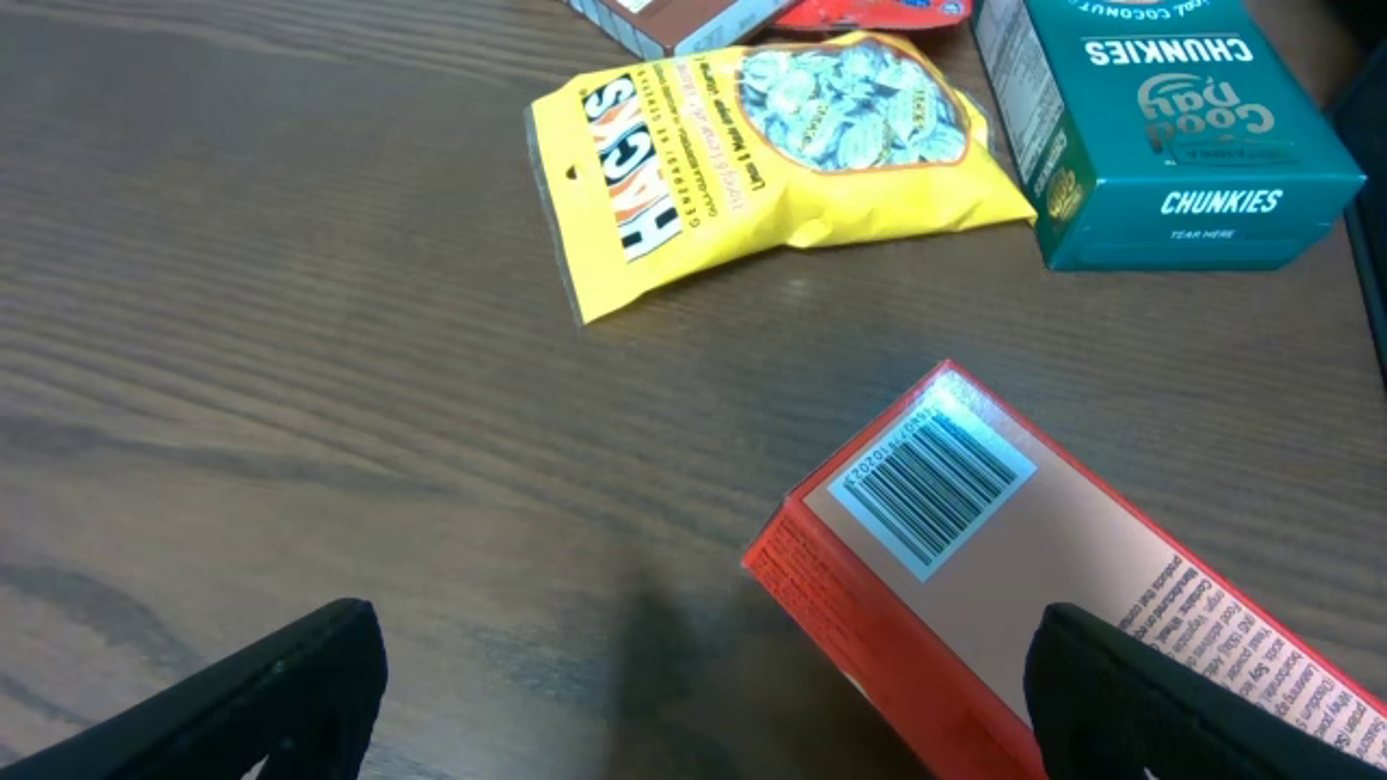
With x increasing rightward in the image, would sorting the list [the teal packet @ column 1193, row 174, the yellow packet @ column 729, row 152] by ascending x leave it unchanged? no
In 'from the camera, the yellow packet @ column 729, row 152 is on the ___ of the teal packet @ column 1193, row 174', which option is incorrect, left or right? right
